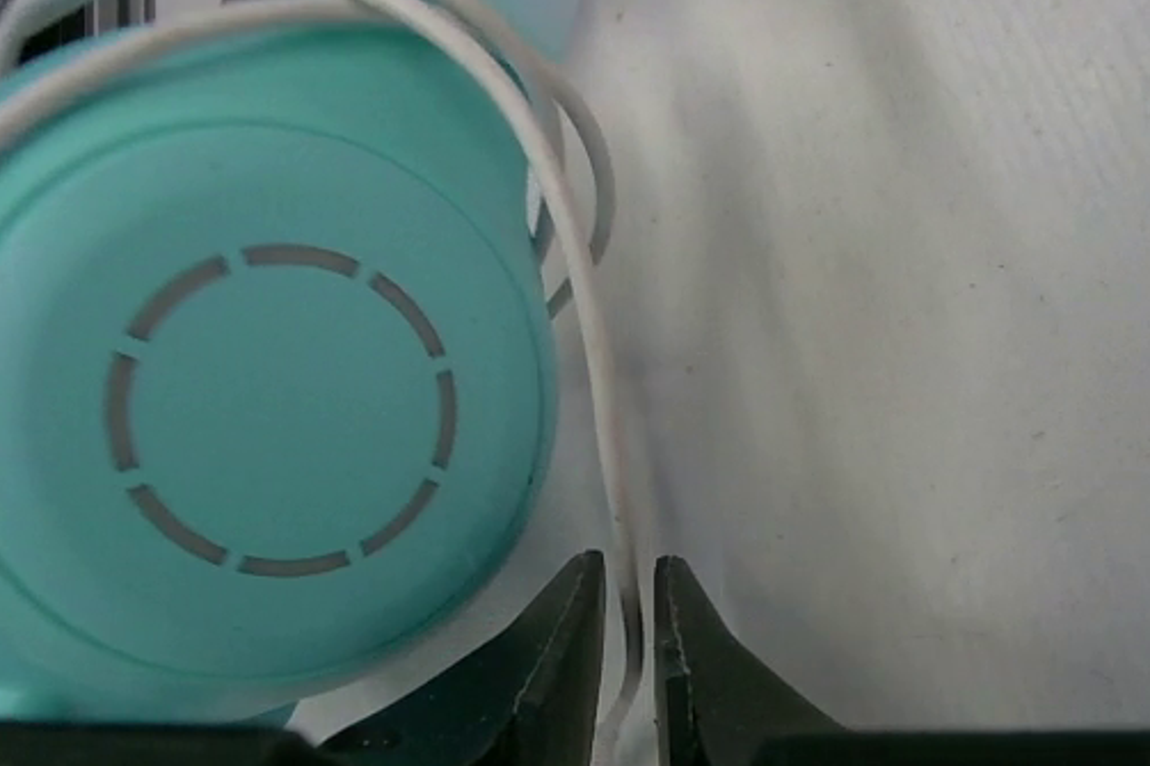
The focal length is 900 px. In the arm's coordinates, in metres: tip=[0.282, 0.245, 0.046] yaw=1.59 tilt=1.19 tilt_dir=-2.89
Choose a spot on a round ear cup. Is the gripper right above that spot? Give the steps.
Round ear cup: at (241, 355)
Where the gripper would land: (628, 579)
Offset right in the picture: about -0.007 m
Offset up in the picture: about 0.017 m
Picture right, in the arm's axes = (cos(yaw), sin(yaw)) = (cos(1.59), sin(1.59)) = (-0.019, 1.000)
Picture up, in the arm's axes = (-sin(yaw), cos(yaw)) = (-1.000, -0.019)
Move = offset right * picture right + offset up * picture up = -0.007 * (-0.019, 1.000) + 0.017 * (-1.000, -0.019) = (-0.017, -0.007) m
Target = tip + move = (0.282, 0.245) + (-0.017, -0.007) = (0.265, 0.238) m
Length of the move = sqrt((-0.017)^2 + (-0.007)^2) = 0.018 m
Lined up (within 0.02 m)? 0.018 < 0.02, so yes
